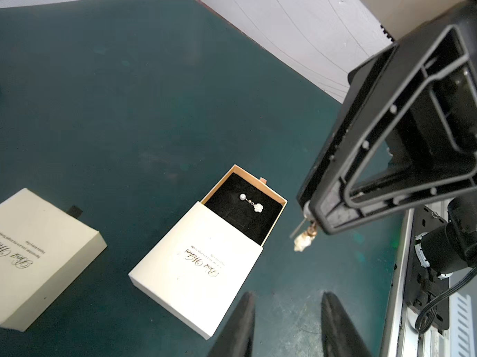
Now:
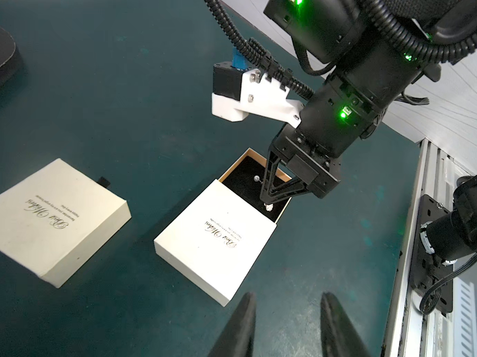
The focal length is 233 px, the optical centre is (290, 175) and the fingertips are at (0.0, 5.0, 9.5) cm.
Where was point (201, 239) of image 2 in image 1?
[180, 269]
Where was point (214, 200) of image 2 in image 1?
[196, 225]
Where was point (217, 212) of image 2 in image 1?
[199, 238]
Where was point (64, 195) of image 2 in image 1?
[29, 229]
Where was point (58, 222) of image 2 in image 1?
[21, 260]
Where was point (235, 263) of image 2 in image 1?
[218, 293]
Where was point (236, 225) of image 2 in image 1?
[219, 251]
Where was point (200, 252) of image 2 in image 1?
[179, 284]
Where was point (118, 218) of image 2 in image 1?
[90, 250]
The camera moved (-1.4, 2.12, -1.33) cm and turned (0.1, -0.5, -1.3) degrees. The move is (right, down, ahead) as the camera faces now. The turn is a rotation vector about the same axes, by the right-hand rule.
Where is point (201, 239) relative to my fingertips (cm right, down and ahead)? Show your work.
Match in image 1: (180, 269)
Lens distortion: small, but non-square pixels can throw off triangulation
Depth by eye ≈ 23.2 cm
Right of the camera ≈ -8.9 cm
Down from the camera ≈ 6.0 cm
Offset = (right, down, depth) - fingertips = (-8.9, 6.0, 23.2) - (0.0, 5.0, 9.5) = (-8.9, 1.0, 13.7) cm
If I closed now, would that point be between the fingertips? no
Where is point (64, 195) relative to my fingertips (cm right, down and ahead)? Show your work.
Match in image 1: (29, 229)
Lens distortion: small
Corrected for the turn = (29, 229) rotated by (-0.1, 0.5, 1.3) degrees = (32, 223)
Shift in x = 32 - 64 = -32 px
Pixels from centre = 32 - 290 = -258 px
Depth = (focal length × move right - pixels from centre × move ahead) / shift = (233 × (-1.4) - (-258) × (-1.33)) / (-32) = (-326.2 - 343.14) / (-32) = -669.34 / (-32) = 20.9 cm
Right of the camera = (x - centre x) × depth / focal length = (64 - 290) × 20.9 / 233 = -20.3 cm
Down from the camera = (y - centre y) × depth / focal length = (195 - 175) × 20.9 / 233 = 1.8 cm
Offset = (right, down, depth) - fingertips = (-20.3, 1.8, 20.9) - (0.0, 5.0, 9.5) = (-20.3, -3.2, 11.4) cm
If I closed now, would that point be between the fingertips? no
